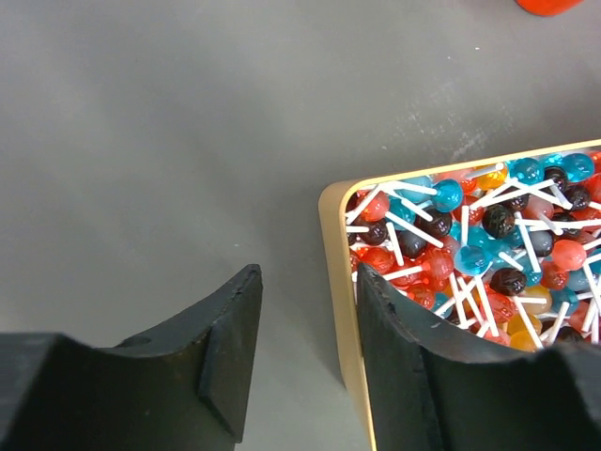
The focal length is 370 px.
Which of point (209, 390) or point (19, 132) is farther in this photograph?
point (19, 132)

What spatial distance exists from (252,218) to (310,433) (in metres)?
0.116

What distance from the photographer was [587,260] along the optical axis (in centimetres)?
17.4

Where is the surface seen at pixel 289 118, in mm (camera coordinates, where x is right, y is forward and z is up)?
(-7, 169, 49)

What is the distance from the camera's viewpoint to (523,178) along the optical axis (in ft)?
0.548

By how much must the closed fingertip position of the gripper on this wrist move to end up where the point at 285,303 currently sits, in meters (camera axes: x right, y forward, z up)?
(-0.010, 0.030, -0.018)

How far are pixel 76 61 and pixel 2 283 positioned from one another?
105mm

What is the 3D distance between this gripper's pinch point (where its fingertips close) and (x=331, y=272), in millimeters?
20

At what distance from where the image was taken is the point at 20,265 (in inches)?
6.48

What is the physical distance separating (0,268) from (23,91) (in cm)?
7.9

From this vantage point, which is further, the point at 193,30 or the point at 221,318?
the point at 193,30

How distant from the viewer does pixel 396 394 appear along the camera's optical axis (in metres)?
0.080

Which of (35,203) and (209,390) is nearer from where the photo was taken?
(209,390)

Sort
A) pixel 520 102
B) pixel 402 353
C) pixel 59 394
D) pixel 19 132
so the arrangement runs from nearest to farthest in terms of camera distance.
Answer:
pixel 59 394, pixel 402 353, pixel 19 132, pixel 520 102

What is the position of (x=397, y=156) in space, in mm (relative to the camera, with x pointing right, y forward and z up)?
(44, 177, 34)

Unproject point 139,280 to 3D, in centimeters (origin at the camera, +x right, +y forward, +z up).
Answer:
(-7.8, 17.1, -2.5)

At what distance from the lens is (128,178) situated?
0.541 feet

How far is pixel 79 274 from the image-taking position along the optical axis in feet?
0.550

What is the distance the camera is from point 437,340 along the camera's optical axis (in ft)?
0.243

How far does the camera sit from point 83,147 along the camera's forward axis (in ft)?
0.529

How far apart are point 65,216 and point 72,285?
0.032m

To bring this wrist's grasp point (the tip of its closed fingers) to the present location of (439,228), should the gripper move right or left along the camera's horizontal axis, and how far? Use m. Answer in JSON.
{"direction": "right", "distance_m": 0.059}

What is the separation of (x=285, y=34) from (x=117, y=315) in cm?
15.1

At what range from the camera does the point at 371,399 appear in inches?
4.43

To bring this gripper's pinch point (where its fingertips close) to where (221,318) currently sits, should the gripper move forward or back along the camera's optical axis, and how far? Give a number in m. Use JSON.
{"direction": "back", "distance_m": 0.060}

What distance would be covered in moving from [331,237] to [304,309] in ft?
0.162

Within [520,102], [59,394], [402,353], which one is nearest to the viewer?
[59,394]
